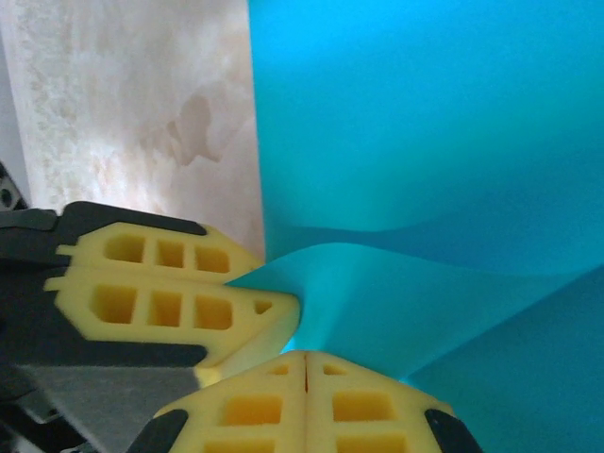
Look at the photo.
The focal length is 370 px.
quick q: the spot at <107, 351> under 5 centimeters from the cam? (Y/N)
N

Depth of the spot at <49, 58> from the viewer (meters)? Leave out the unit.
0.32

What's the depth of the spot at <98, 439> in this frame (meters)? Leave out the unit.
0.09

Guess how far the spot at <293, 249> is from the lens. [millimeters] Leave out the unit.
117

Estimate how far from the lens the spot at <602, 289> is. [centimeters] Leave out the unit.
6

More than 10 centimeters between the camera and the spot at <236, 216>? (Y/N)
Y

